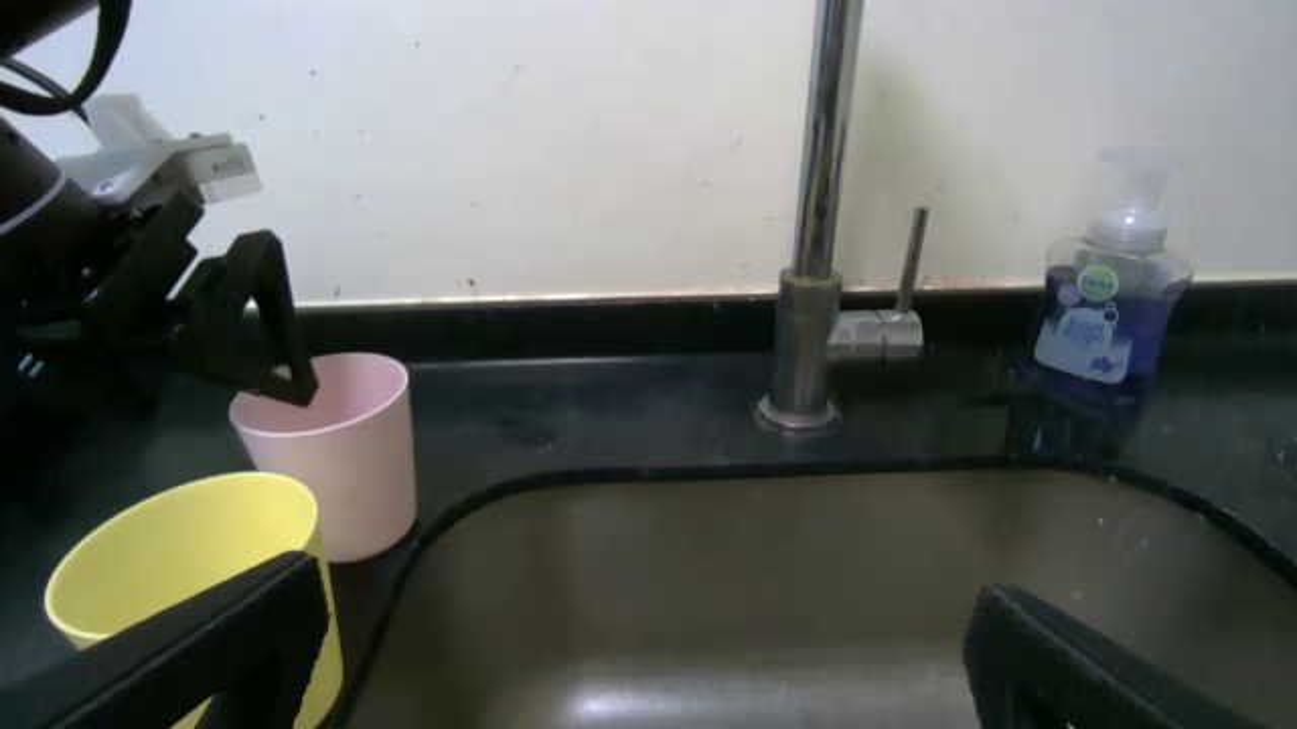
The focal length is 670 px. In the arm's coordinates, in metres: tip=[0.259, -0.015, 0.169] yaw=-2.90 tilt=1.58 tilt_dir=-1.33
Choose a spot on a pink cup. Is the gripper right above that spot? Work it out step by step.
Pink cup: pixel (341, 464)
Where the gripper would land: below the picture
Gap right in the picture ≈ -0.141 m
Gap up in the picture ≈ 0.166 m
Picture right, in the arm's axes = (cos(yaw), sin(yaw)) = (cos(-2.90), sin(-2.90)) = (-0.971, -0.239)
Picture up, in the arm's axes = (-sin(yaw), cos(yaw)) = (0.239, -0.971)
Move = gap right · picture right + gap up · picture up = -0.141 · (-0.971, -0.239) + 0.166 · (0.239, -0.971) = (0.177, -0.127) m
Target = tip + move = (0.259, -0.015) + (0.177, -0.127) = (0.436, -0.142) m
Distance to move = √(0.177² + (-0.127)²) = 0.218 m
Lined up (within 0.02 m)? 0.218 ≥ 0.02, so no
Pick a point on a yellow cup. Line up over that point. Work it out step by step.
Yellow cup: pixel (175, 578)
Where the gripper would land: below the picture
Gap right in the picture ≈ -0.180 m
Gap up in the picture ≈ 0.106 m
Picture right, in the arm's axes = (cos(yaw), sin(yaw)) = (cos(-2.90), sin(-2.90)) = (-0.971, -0.239)
Picture up, in the arm's axes = (-sin(yaw), cos(yaw)) = (0.239, -0.971)
Move = gap right · picture right + gap up · picture up = -0.180 · (-0.971, -0.239) + 0.106 · (0.239, -0.971) = (0.200, -0.060) m
Target = tip + move = (0.259, -0.015) + (0.200, -0.060) = (0.459, -0.075) m
Distance to move = √(0.200² + (-0.060)²) = 0.209 m
Already lined up (within 0.02 m)? 0.209 ≥ 0.02, so no
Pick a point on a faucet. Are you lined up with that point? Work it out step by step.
Faucet: pixel (823, 223)
Where the gripper would land: below the picture
Gap right in the picture ≈ 0.092 m
Gap up in the picture ≈ 0.288 m
Picture right, in the arm's axes = (cos(yaw), sin(yaw)) = (cos(-2.90), sin(-2.90)) = (-0.971, -0.239)
Picture up, in the arm's axes = (-sin(yaw), cos(yaw)) = (0.239, -0.971)
Move = gap right · picture right + gap up · picture up = 0.092 · (-0.971, -0.239) + 0.288 · (0.239, -0.971) = (-0.021, -0.302) m
Target = tip + move = (0.259, -0.015) + (-0.021, -0.302) = (0.238, -0.317) m
Distance to move = √((-0.021)² + (-0.302)²) = 0.303 m
Lined up (within 0.02 m)? 0.303 ≥ 0.02, so no
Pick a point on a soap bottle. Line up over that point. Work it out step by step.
Soap bottle: pixel (1113, 284)
Where the gripper would land: below the picture
Gap right in the picture ≈ 0.277 m
Gap up in the picture ≈ 0.313 m
Picture right, in the arm's axes = (cos(yaw), sin(yaw)) = (cos(-2.90), sin(-2.90)) = (-0.971, -0.239)
Picture up, in the arm's axes = (-sin(yaw), cos(yaw)) = (0.239, -0.971)
Move = gap right · picture right + gap up · picture up = 0.277 · (-0.971, -0.239) + 0.313 · (0.239, -0.971) = (-0.194, -0.370) m
Target = tip + move = (0.259, -0.015) + (-0.194, -0.370) = (0.065, -0.385) m
Distance to move = √((-0.194)² + (-0.370)²) = 0.418 m
Already lined up (within 0.02 m)? 0.418 ≥ 0.02, so no
